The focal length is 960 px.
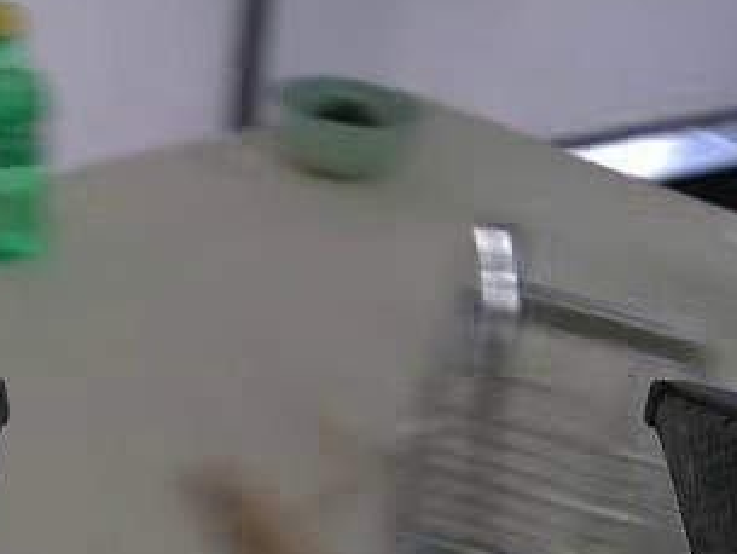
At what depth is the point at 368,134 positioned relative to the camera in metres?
0.839

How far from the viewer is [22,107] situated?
58.3 centimetres

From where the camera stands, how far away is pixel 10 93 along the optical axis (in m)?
0.576

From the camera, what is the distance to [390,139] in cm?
85.0

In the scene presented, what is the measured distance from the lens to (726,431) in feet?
0.313

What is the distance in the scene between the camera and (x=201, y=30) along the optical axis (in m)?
0.869

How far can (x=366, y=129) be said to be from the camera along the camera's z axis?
2.755 feet
